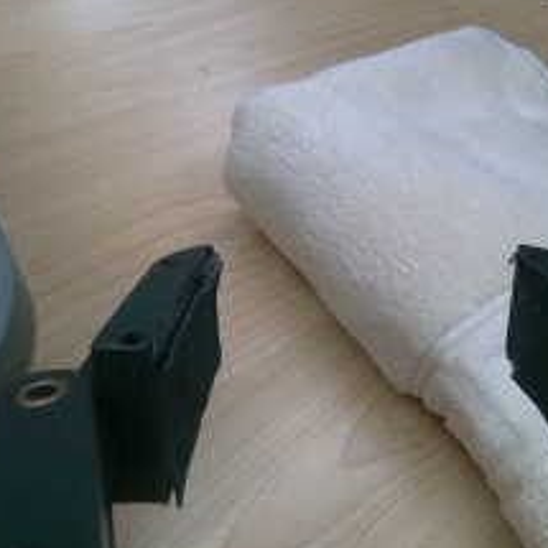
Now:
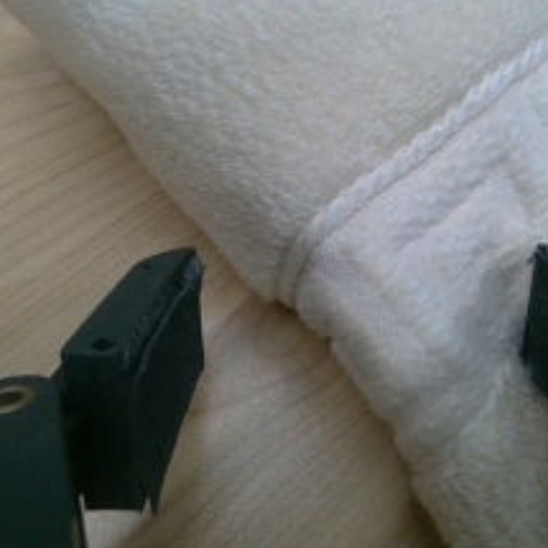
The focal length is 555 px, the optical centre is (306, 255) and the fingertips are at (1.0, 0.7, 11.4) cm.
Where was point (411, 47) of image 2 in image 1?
[494, 250]
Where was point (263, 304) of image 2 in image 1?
[395, 395]
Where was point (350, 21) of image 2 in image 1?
[460, 234]
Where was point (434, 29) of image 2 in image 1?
[507, 242]
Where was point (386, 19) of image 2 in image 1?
[479, 234]
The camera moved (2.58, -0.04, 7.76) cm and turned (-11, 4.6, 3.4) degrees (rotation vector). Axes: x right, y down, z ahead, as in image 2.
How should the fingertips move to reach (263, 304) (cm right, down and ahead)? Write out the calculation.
Match in image 1: (395, 395)
Lens distortion: small
Without the rotation = (395, 395) rotated by (11, -4.6, -3.4) degrees = (353, 281)
Disparity in x = 353 − 263 = 90 px
Pixels from centre = 353 − 306 = 47 px
Depth = (focal length × move right − pixels from centre × move ahead) / disparity = (555 × 2.58 − 47 × 7.76) / 90 = (1431.9 − 364.72) / 90 = 1067.18 / 90 = 11.9 cm
Right of the camera = (x − centre x) × depth / focal length = (263 − 306) × 11.9 / 555 = -0.9 cm
Down from the camera = (y − centre y) × depth / focal length = (304 − 255) × 11.9 / 555 = 1.1 cm
Offset = (right, down, depth) − fingertips = (-0.9, 1.1, 11.9) − (1.0, 0.7, 11.4) = (-1.9, 0.4, 0.5) cm
If I closed now, would that point be between the fingertips? yes
